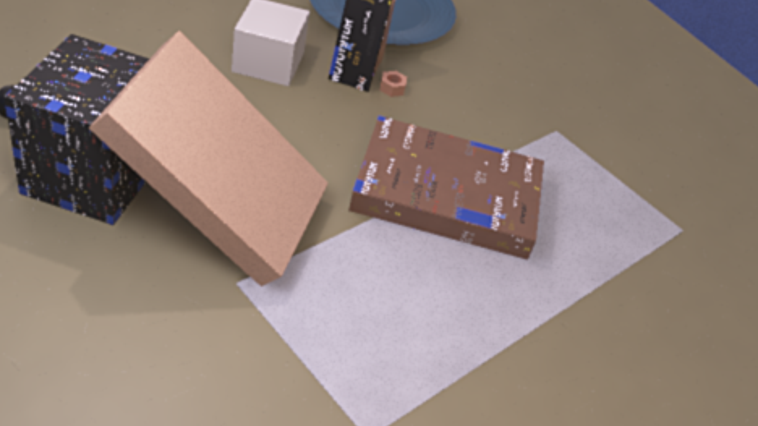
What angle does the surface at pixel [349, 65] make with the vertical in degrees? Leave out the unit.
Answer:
13
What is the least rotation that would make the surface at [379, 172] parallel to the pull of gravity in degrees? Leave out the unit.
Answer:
90
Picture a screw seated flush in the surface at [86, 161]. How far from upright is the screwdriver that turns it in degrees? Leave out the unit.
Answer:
90
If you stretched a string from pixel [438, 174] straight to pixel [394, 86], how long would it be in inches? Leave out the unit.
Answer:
7.2
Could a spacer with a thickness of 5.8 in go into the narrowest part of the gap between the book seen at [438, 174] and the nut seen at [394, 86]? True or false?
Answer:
False
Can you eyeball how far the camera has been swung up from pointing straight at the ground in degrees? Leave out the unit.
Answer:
46
